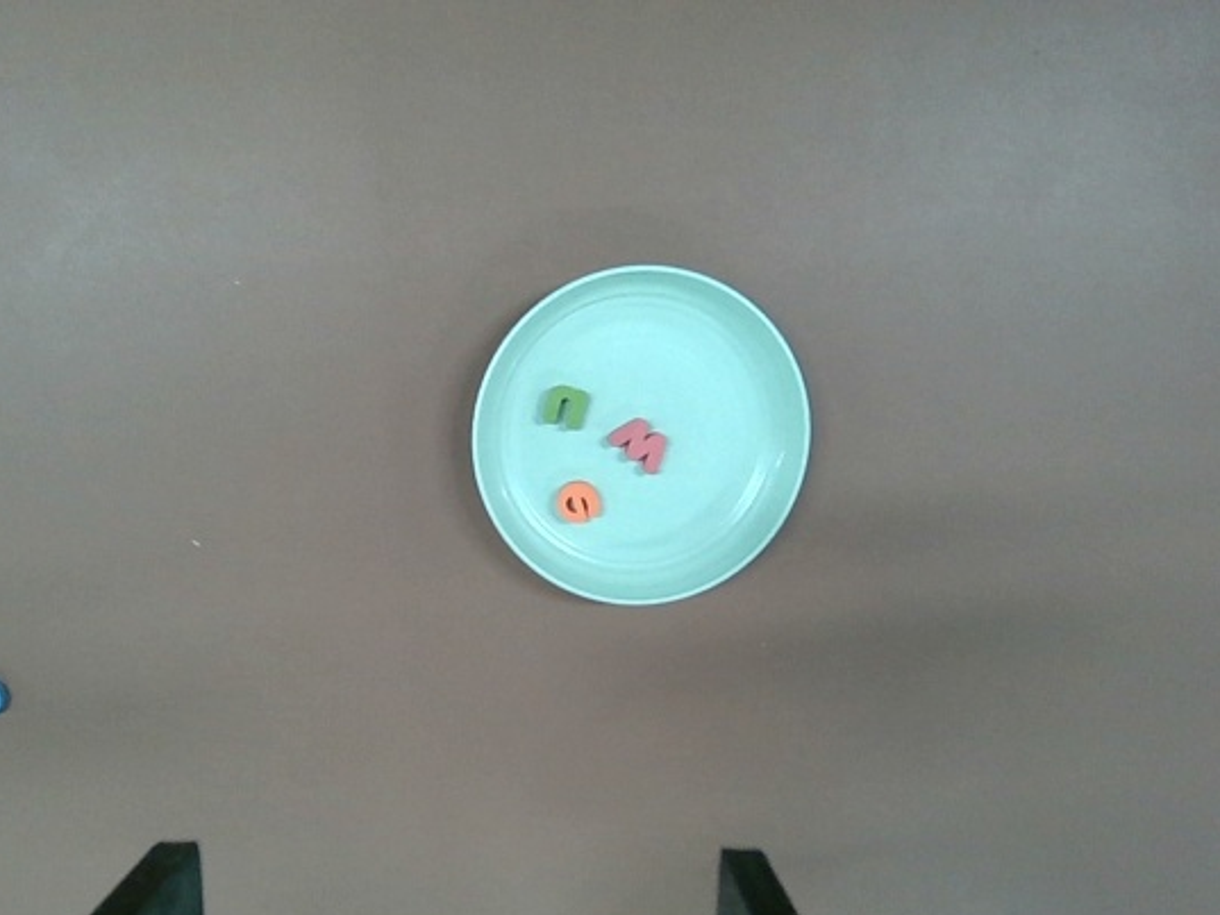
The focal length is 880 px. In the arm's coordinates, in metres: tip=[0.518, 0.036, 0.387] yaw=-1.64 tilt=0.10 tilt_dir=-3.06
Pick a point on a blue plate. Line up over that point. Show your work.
Blue plate: pixel (659, 346)
Where the gripper would land: (491, 519)
Offset right in the image: about 0.101 m
Offset up in the image: about 0.099 m
Image right, in the arm's axes = (cos(yaw), sin(yaw)) = (cos(-1.64), sin(-1.64)) = (-0.069, -0.998)
Image up, in the arm's axes = (-sin(yaw), cos(yaw)) = (0.998, -0.069)
Move = offset right * image right + offset up * image up = 0.101 * (-0.069, -0.998) + 0.099 * (0.998, -0.069) = (0.092, -0.108) m
Goal = tip + move = (0.518, 0.036) + (0.092, -0.108) = (0.610, -0.072) m
Length of the move = sqrt(0.092^2 + (-0.108)^2) = 0.142 m
Lined up before the move (within 0.02 m)? 0.142 >= 0.02, so no
